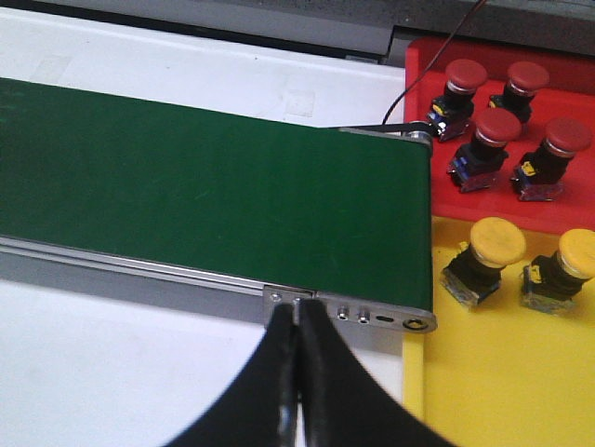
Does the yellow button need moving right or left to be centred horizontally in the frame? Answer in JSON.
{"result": "left"}
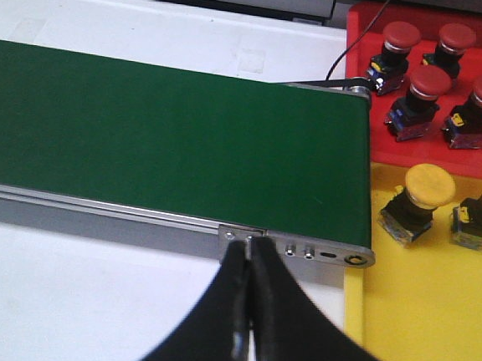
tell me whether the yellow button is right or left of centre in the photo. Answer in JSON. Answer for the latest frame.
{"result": "right"}
